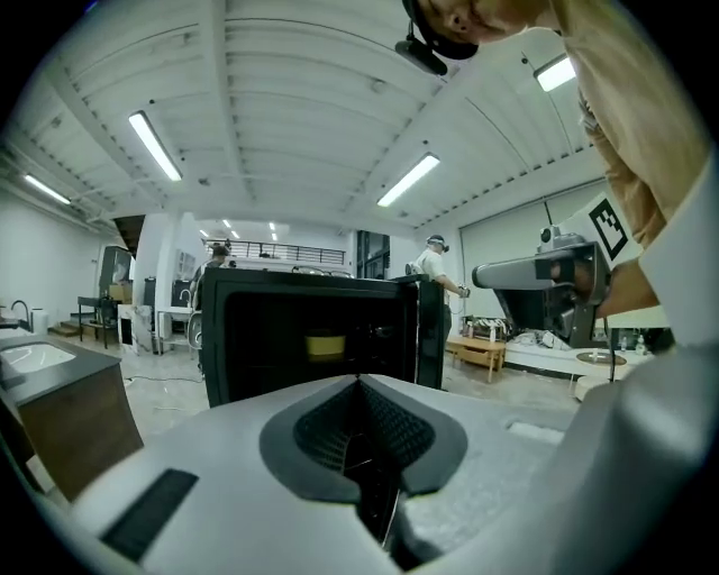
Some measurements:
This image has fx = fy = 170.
How far are the spot at pixel (421, 286) and the spot at pixel (492, 256) from each other? Report lengths in m.
Answer:
Approx. 3.31 m.
closest to cam between the spot at pixel (339, 151) and the spot at pixel (444, 188)?
Answer:
The spot at pixel (339, 151).
Give the depth of the spot at pixel (492, 256) relative to the camera. Report lengths in m.
Answer:
Approx. 2.67 m.
which one closer to camera, the spot at pixel (473, 145) or the spot at pixel (506, 252)?
Answer:
The spot at pixel (473, 145).
For this image, determine the depth of the spot at pixel (421, 286). Report lengths in m.
Answer:
Approx. 0.33 m.
How far away from the viewer does the spot at pixel (480, 325) sit? Report lengths in m.
Answer:
Approx. 2.45 m.
What's the straight distance from the spot at pixel (506, 252) over to the spot at pixel (444, 188)? Report lengths in m.
Answer:
Approx. 1.57 m.
